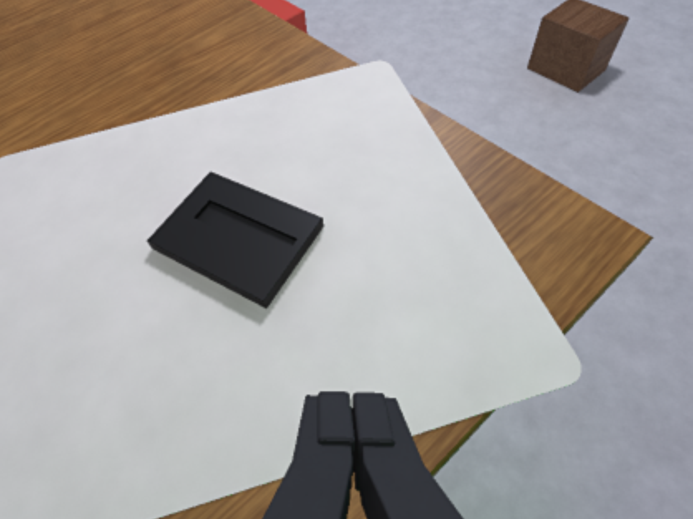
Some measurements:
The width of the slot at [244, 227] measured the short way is 2.1 cm.
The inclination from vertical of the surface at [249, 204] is 89 degrees.
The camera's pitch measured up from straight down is 32 degrees.
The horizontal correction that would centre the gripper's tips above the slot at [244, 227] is 20.1 cm.
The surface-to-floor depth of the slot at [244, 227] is 0.4 cm.
